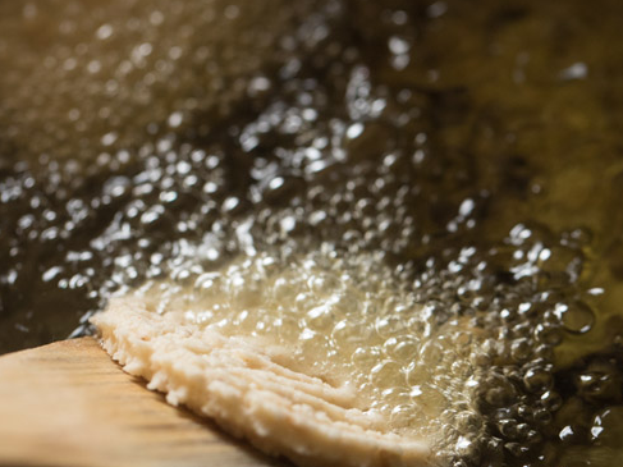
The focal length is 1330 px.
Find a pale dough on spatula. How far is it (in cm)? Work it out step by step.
Position in the image: (307, 362)
Edges: (97, 314), (471, 408)
Span in pixels = √((471 − 97)² + (408 − 314)²) = 386 px
Physical span ≈ 6.0 cm
Distance from the camera = focal length × physical span / span in pixels = 1330 × 6.0 / 386 = 20.7 cm
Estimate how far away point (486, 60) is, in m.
0.266
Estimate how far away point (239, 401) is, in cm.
18.4
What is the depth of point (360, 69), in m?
0.264
